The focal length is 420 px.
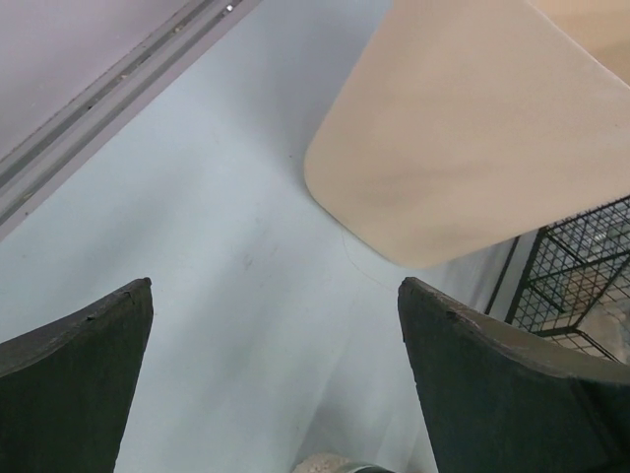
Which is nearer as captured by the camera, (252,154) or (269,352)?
(269,352)

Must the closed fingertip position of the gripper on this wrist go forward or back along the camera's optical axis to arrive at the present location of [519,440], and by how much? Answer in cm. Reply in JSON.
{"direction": "back", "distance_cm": 6.9}

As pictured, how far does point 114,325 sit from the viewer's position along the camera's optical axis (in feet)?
0.365

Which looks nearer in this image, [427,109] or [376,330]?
[427,109]

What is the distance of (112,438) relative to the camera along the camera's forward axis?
4.36 inches

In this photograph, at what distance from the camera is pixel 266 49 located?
1.590ft

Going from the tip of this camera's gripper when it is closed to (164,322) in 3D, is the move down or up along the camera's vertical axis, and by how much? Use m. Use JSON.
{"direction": "down", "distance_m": 0.052}

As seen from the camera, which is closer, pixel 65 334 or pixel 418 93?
pixel 65 334

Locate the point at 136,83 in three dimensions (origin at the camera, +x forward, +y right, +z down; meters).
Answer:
(0.425, -0.187, -0.160)

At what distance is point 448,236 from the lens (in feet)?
1.180

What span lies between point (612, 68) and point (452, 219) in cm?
18.9

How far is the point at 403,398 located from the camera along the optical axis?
1.303 ft

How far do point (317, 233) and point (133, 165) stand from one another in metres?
0.187

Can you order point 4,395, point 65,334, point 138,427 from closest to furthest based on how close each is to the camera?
point 4,395 → point 65,334 → point 138,427

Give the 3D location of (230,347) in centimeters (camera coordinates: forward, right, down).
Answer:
(35.5, -7.2, 9.4)

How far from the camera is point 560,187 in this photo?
0.878 feet

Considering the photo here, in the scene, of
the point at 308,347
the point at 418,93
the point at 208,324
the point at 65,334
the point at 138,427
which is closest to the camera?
the point at 65,334

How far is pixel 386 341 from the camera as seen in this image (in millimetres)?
411

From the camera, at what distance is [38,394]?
2.97 inches

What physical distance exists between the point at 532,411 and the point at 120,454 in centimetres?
31.5

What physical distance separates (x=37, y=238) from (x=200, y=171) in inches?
5.97

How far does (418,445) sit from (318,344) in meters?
0.128

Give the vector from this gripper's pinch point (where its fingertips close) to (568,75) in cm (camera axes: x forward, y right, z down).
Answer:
(6.2, 13.4, -9.6)

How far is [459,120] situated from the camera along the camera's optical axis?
0.264 metres

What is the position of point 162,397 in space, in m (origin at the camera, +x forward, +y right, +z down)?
(0.321, -0.120, 0.126)

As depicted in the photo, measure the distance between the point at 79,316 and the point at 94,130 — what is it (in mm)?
342

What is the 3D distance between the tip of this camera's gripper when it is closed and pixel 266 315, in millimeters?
235
